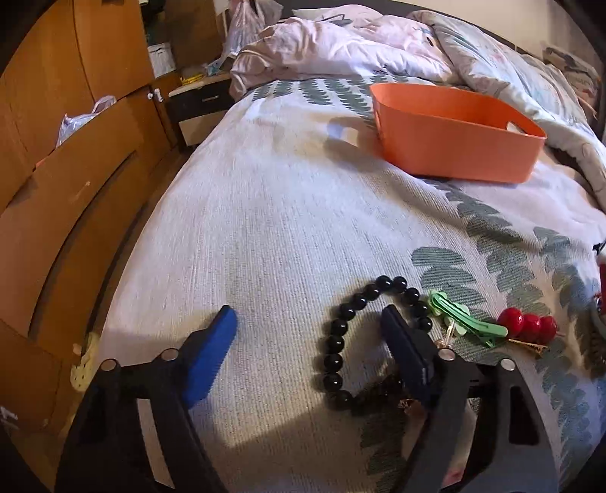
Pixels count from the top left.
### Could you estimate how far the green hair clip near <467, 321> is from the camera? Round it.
Around 4 in

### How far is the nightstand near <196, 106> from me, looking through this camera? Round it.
Around 39 in

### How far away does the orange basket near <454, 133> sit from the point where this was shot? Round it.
Around 6 in

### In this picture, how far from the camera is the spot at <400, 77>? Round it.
Around 18 in

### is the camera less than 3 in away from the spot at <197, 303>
No

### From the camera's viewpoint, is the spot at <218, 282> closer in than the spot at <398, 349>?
No

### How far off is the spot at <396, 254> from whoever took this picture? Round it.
Around 6 in

